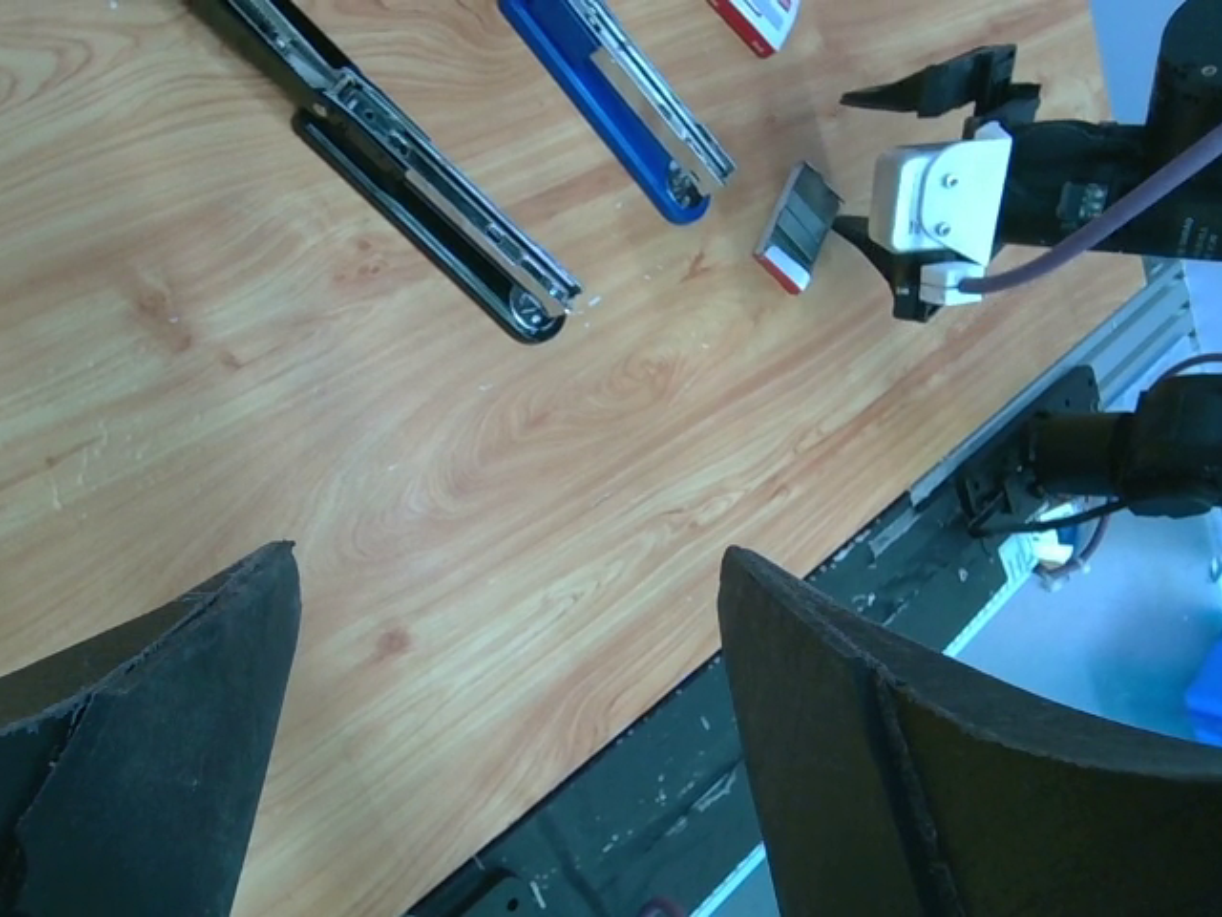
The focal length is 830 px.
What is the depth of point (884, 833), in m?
0.084
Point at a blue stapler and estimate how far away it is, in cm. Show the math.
Location: (665, 148)
Edge pixels: (586, 119), (652, 67)
Apparent span = √((652 - 586)² + (119 - 67)²) = 84 px
True span ≈ 4.0 cm
Distance from the camera = focal length · true span / apparent span = 830 · 4.0 / 84 = 39.5 cm
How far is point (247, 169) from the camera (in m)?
0.337
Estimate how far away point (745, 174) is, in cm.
48.0
